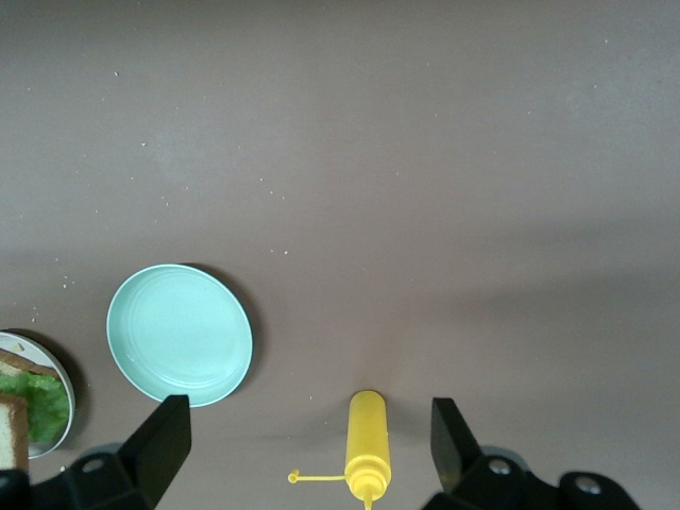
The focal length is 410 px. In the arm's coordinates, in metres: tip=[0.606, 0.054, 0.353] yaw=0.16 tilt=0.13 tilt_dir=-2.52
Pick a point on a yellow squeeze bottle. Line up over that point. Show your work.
Yellow squeeze bottle: pixel (367, 475)
Spot straight below the gripper: (364, 255)
Error right in the image ~ 0.011 m
Error up in the image ~ -0.198 m
Image right, in the arm's axes = (cos(yaw), sin(yaw)) = (cos(0.16), sin(0.16)) = (0.987, 0.159)
Image up, in the arm's axes = (-sin(yaw), cos(yaw)) = (-0.159, 0.987)
Move = error right * image right + error up * image up = 0.011 * (0.987, 0.159) + (-0.198) * (-0.159, 0.987) = (0.042, -0.194) m
Goal = tip + move = (0.606, 0.054) + (0.042, -0.194) = (0.648, -0.140) m
Distance to move = sqrt(0.042**2 + (-0.194)**2) = 0.198 m
Already lined up (within 0.02 m)? 0.198 >= 0.02, so no
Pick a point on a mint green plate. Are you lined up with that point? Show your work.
Mint green plate: pixel (177, 328)
Spot straight below the gripper: (364, 255)
Error right in the image ~ -0.252 m
Error up in the image ~ -0.103 m
Image right, in the arm's axes = (cos(yaw), sin(yaw)) = (cos(0.16), sin(0.16)) = (0.987, 0.159)
Image up, in the arm's axes = (-sin(yaw), cos(yaw)) = (-0.159, 0.987)
Move = error right * image right + error up * image up = -0.252 * (0.987, 0.159) + (-0.103) * (-0.159, 0.987) = (-0.232, -0.142) m
Goal = tip + move = (0.606, 0.054) + (-0.232, -0.142) = (0.374, -0.088) m
Distance to move = sqrt((-0.232)**2 + (-0.142)**2) = 0.272 m
Lined up (within 0.02 m)? 0.272 >= 0.02, so no
